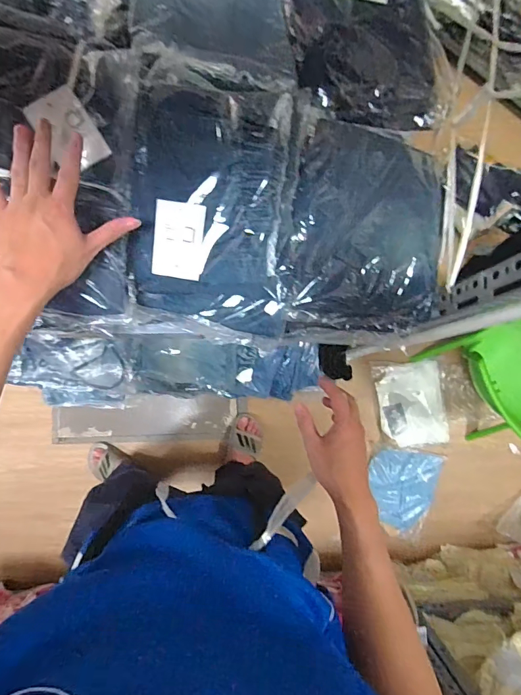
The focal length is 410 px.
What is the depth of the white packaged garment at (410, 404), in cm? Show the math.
Opposite edges: (404, 363), (418, 447)
Actual size ~ 29.0 cm
Size in the image = sqrt((418 - 404)**2 + (447 - 363)**2) = 85 px
Distance from the camera = focal length * actual size / size in the image = 410 * 29.0 / 85 = 139.9 cm
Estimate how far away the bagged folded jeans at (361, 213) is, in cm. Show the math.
Opposite edges: (352, 124), (352, 331)
Actual size ~ 27.9 cm
Size in the image = 331 - 124 = 207 px
Distance from the camera = focal length * actual size / size in the image = 410 * 27.9 / 207 = 55.3 cm
